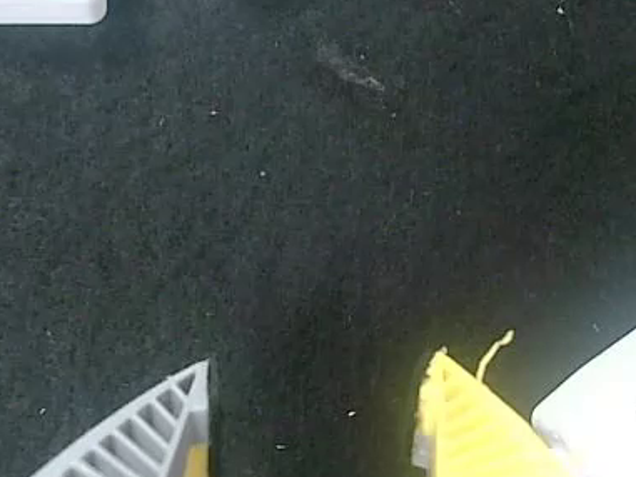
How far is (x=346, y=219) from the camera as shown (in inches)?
6.89

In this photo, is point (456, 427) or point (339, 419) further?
point (339, 419)

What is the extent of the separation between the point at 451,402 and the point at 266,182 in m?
0.078

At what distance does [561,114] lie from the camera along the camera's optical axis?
0.618ft

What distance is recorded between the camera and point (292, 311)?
6.65 inches

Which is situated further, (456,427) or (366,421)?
(366,421)

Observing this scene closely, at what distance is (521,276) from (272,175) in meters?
0.062

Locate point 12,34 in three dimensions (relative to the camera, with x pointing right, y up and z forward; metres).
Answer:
(-0.069, 0.046, 0.172)

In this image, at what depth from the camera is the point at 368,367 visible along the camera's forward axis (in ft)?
0.555

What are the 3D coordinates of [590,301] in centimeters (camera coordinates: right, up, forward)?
(6.4, -1.5, 18.0)

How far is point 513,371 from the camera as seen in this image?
17.4 cm

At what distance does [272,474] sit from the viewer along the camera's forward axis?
0.161 metres

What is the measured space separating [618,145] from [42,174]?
5.34 inches

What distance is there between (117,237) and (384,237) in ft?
0.198

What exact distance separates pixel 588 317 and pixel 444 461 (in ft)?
0.300

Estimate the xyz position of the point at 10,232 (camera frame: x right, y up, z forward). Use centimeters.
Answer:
(-6.6, 0.1, 16.3)

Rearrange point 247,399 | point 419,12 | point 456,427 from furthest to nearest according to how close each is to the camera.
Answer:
point 419,12 → point 247,399 → point 456,427

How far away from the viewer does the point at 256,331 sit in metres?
0.167

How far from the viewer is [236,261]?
16.9 centimetres

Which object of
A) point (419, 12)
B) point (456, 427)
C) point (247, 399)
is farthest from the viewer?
point (419, 12)

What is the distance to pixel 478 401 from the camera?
112mm

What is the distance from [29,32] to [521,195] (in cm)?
11.9
